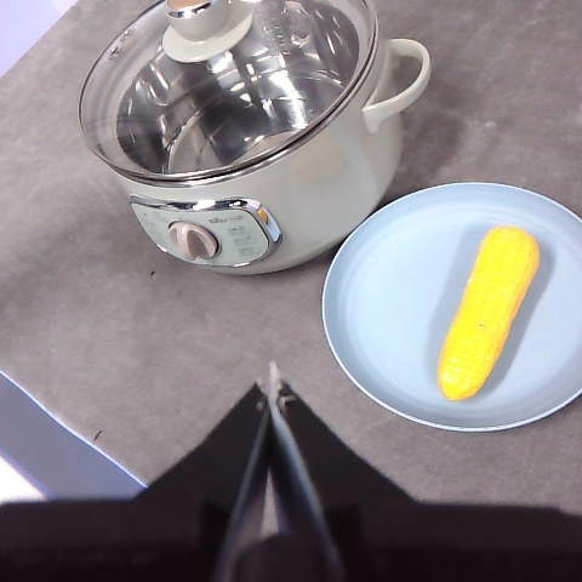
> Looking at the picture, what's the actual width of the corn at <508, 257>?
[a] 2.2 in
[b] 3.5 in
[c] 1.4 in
c
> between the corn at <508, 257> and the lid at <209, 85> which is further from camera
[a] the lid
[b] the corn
a
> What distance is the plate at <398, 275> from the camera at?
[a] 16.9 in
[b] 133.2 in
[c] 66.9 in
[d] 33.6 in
a
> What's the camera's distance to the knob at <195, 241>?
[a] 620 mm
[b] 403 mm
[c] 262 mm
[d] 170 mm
b
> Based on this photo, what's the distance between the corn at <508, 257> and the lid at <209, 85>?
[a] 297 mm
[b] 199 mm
a
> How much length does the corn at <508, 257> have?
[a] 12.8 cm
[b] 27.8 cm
a
